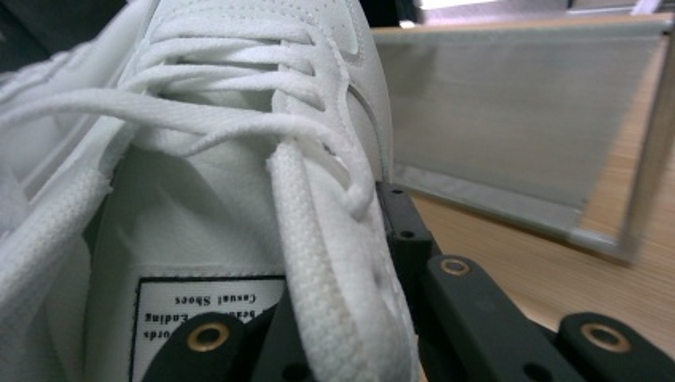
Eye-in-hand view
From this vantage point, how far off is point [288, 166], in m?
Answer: Around 0.076 m.
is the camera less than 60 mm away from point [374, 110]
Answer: no
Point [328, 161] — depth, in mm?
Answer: 83 mm from the camera.
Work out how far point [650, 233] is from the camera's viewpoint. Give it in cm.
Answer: Point [650, 233] sits about 21.5 cm away.
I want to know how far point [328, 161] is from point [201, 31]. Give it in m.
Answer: Around 0.066 m.
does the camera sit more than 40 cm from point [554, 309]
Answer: no
